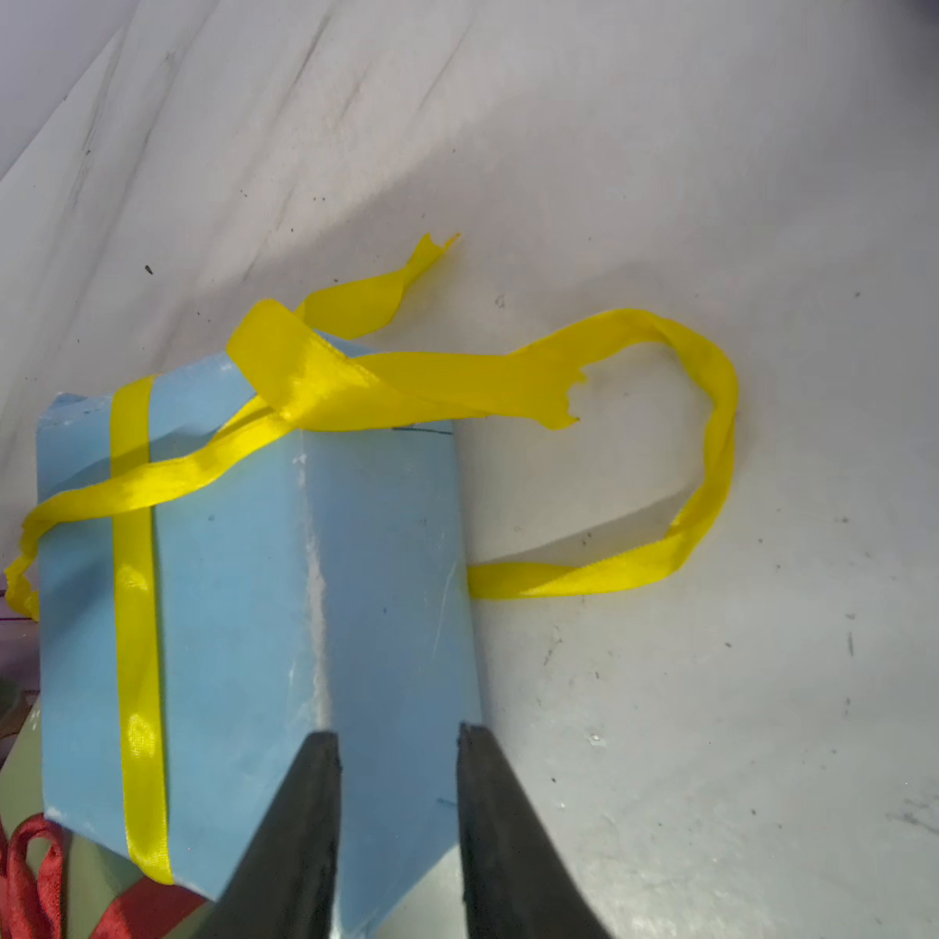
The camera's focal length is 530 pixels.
(1) Is 8.5 cm more than the distance from the fingertips to the light blue gift box located at [309, 559]?
A: No
B: Yes
Solution: B
(2) The yellow ribbon located at [319, 389] — left of the gripper or not?
A: Yes
B: No
Solution: A
(3) How far forward of the tool tip is the yellow ribbon located at [319, 389], along the tool axis?
A: 5.0 cm
B: 17.5 cm
C: 7.6 cm
D: 11.5 cm
Solution: A
(4) need the TCP aimed at the yellow ribbon located at [319, 389], camera frame up or down?
A: down
B: up
Solution: B
